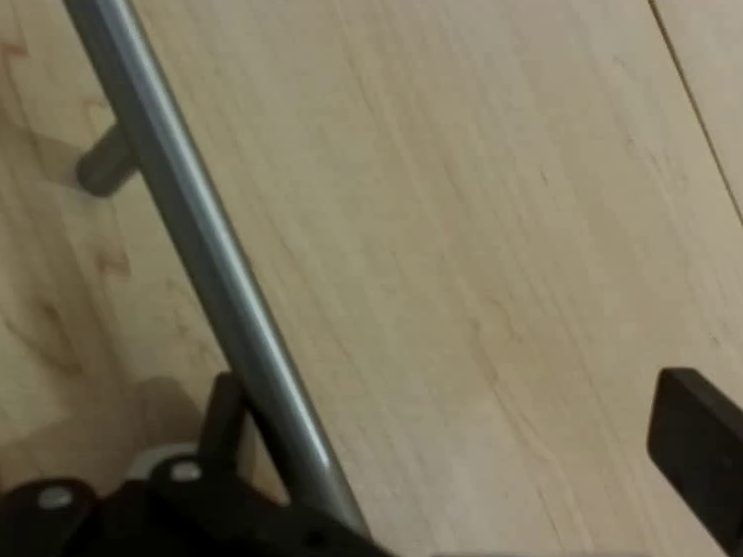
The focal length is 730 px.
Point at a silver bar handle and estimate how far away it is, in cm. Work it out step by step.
Position in the image: (163, 155)
Endpoints: (181, 259), (234, 235)
Span in the image = sqrt((234 - 181)^2 + (259 - 235)^2) = 58 px
Real span ≈ 1.0 cm
Distance = focal length * real span / span in the image = 730 * 1.0 / 58 = 12.6 cm
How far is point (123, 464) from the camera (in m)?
0.136
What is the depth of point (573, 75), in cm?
29.3
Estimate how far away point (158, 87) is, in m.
0.126
